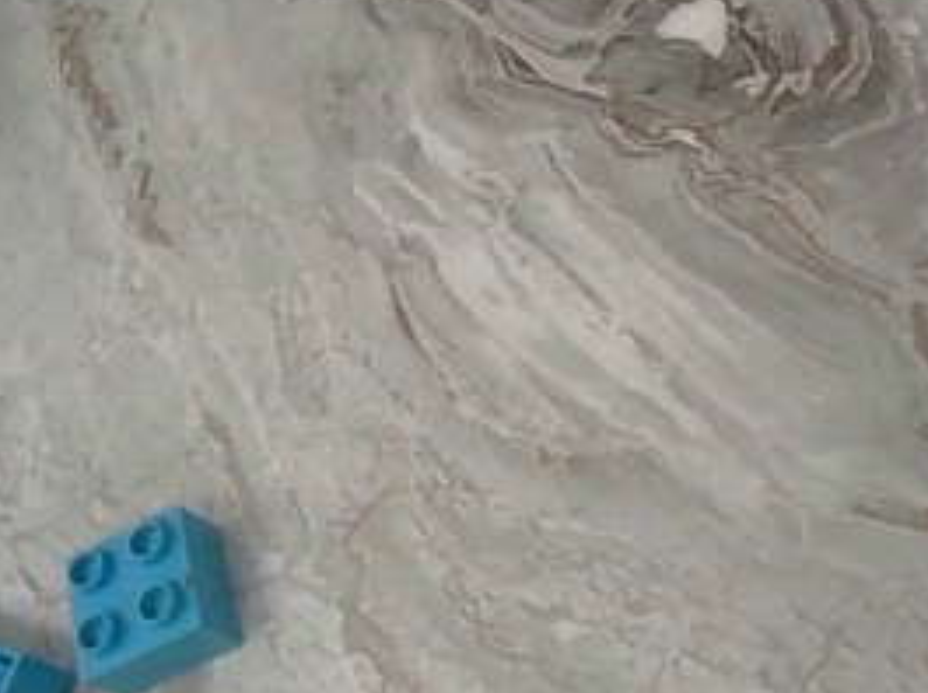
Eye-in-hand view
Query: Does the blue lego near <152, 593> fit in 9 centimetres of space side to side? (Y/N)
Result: Y
